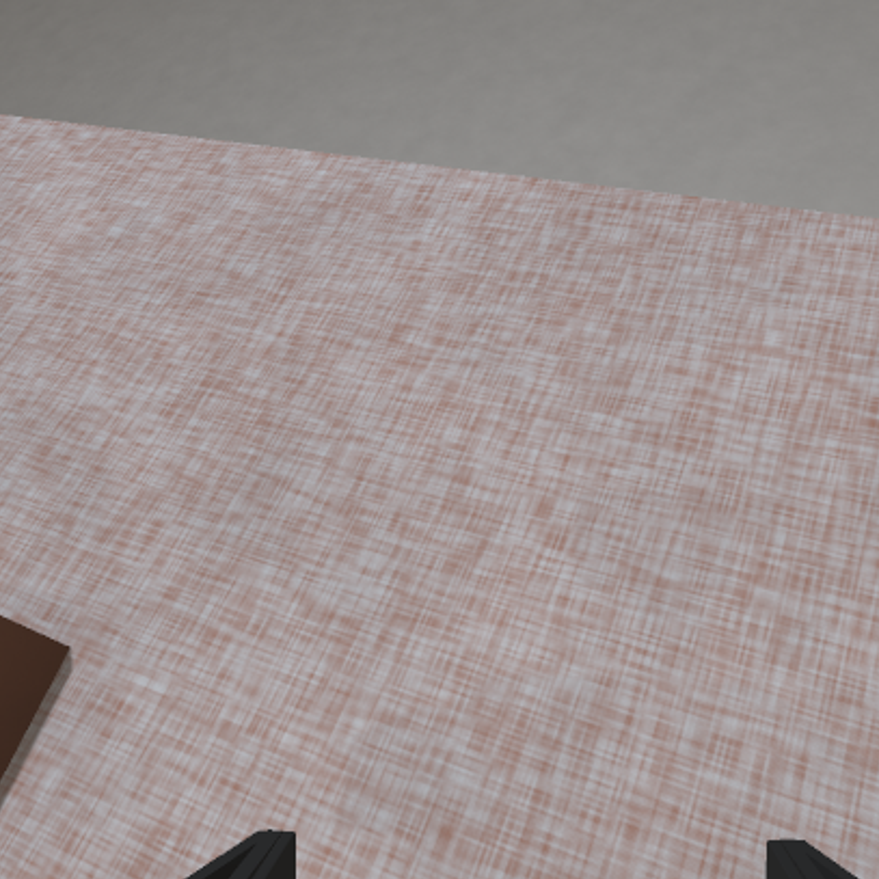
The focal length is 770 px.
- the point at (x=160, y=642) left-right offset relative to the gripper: 4 inches to the left
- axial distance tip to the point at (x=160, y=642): 4 inches
